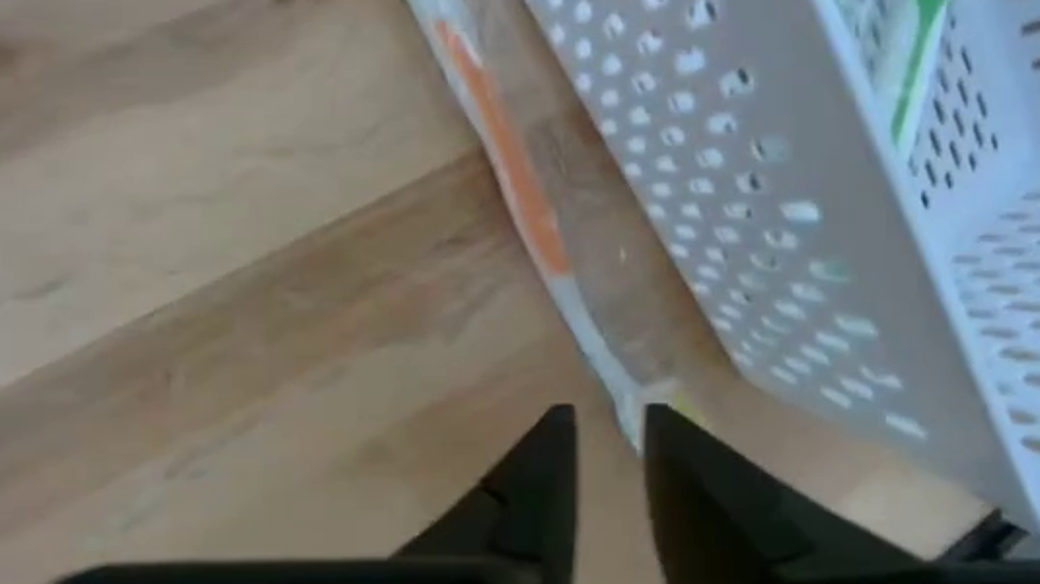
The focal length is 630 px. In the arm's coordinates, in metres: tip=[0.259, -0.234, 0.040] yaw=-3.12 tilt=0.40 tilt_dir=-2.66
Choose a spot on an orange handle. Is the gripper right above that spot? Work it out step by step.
Orange handle: at (505, 145)
Where the gripper would land: (513, 358)
Offset right in the image ≈ -0.001 m
Offset up in the image ≈ 0.052 m
Image right, in the arm's axes = (cos(yaw), sin(yaw)) = (cos(-3.12), sin(-3.12)) = (-1.000, -0.022)
Image up, in the arm's axes = (-sin(yaw), cos(yaw)) = (0.022, -1.000)
Move = offset right * image right + offset up * image up = -0.001 * (-1.000, -0.022) + 0.052 * (0.022, -1.000) = (0.002, -0.052) m
Goal = tip + move = (0.259, -0.234) + (0.002, -0.052) = (0.261, -0.286) m
Distance to move = sqrt(0.002^2 + (-0.052)^2) = 0.052 m
Lined up (within 0.02 m)? 0.052 >= 0.02, so no
